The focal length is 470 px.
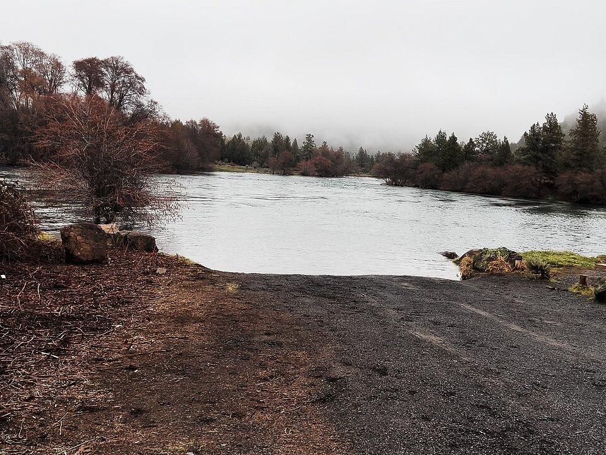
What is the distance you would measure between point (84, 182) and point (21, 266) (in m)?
9.10

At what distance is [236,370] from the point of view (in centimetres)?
491

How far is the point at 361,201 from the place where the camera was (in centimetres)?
4601

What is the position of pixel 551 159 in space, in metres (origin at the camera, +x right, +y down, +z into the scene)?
(38.37, -10.48, 69.61)

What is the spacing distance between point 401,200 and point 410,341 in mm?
45169

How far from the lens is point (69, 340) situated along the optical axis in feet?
17.5

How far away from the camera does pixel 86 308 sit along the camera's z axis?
6.56m

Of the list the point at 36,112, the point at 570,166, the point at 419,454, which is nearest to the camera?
the point at 419,454

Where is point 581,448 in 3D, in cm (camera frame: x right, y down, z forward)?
(220, 175, 354)

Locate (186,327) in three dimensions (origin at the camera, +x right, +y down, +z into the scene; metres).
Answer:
(-1.51, 1.31, 6.30)

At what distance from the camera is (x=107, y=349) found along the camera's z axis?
5.26m

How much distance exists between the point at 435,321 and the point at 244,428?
4524 millimetres

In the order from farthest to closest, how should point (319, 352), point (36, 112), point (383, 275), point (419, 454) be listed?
point (36, 112) → point (383, 275) → point (319, 352) → point (419, 454)

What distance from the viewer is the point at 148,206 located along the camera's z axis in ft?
61.0

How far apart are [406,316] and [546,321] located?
2500mm

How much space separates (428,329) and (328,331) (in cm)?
157

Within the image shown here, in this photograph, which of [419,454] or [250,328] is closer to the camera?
[419,454]

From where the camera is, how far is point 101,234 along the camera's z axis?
32.6 feet

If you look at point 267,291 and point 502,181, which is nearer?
point 267,291

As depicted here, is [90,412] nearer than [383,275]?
Yes

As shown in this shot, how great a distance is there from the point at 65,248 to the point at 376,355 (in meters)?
6.63

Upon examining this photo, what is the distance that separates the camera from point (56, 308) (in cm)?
631

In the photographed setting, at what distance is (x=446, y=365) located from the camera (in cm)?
533
